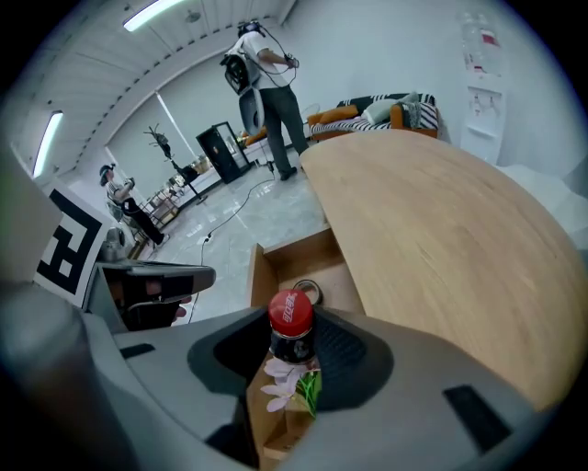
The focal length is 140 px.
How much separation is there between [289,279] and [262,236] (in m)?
0.711

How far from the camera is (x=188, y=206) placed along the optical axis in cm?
257.6

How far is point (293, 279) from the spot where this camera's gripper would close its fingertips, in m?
0.182

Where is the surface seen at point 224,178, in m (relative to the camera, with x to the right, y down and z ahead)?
(-1.293, -1.132, 2.325)

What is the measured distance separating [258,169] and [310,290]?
8.186 ft

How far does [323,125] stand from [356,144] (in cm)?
165.3

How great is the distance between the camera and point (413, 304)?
9.3 cm

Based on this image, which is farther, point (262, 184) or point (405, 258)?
point (262, 184)

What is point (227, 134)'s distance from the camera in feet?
6.668

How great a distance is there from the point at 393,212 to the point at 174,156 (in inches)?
144.58

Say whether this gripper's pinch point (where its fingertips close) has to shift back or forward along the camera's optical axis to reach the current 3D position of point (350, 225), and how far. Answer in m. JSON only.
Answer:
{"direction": "forward", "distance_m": 0.072}

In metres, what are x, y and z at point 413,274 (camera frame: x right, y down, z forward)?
(0.118, 0.035, 0.109)

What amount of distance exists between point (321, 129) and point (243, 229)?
169.8 cm

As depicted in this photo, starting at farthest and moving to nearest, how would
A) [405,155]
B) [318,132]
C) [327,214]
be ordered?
1. [318,132]
2. [405,155]
3. [327,214]

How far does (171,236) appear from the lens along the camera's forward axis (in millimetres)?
1803

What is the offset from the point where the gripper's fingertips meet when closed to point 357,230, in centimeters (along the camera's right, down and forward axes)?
(9.0, -6.4, 6.2)

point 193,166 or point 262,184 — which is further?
point 193,166

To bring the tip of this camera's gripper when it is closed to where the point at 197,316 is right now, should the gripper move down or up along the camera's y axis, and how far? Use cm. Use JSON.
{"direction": "down", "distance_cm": 42.3}

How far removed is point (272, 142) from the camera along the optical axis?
51.28 inches

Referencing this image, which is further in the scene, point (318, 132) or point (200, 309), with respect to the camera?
point (318, 132)

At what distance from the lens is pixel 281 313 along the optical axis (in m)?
0.090

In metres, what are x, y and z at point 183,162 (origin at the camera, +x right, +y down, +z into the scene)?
(-2.328, -1.625, 2.248)

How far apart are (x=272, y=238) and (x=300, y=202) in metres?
0.389

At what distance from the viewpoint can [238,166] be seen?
2.291 m

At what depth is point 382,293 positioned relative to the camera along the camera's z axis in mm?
111

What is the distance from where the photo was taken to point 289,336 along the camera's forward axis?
0.287ft

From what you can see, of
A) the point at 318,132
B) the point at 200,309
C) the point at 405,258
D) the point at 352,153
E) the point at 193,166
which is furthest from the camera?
the point at 193,166
